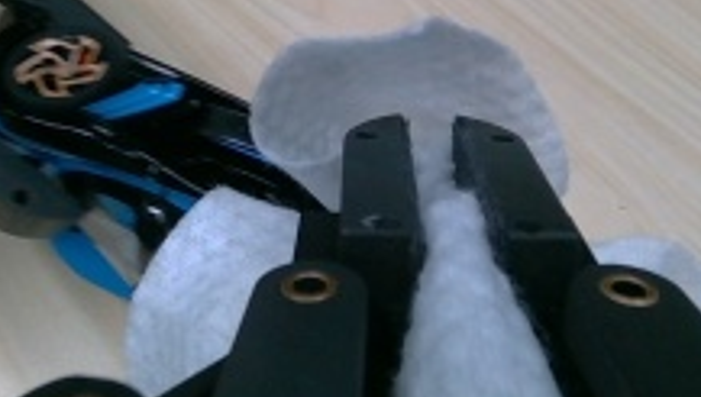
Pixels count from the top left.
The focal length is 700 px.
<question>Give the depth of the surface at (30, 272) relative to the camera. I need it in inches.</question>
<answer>7.1 inches</answer>
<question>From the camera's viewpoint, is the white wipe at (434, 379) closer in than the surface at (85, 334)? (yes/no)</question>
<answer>Yes</answer>
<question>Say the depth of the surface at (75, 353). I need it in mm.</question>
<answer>170 millimetres</answer>
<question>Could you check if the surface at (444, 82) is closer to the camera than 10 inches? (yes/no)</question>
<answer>Yes</answer>
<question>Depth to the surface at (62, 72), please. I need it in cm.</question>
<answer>13.3 centimetres</answer>
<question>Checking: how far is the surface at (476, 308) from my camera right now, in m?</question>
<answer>0.073 metres</answer>
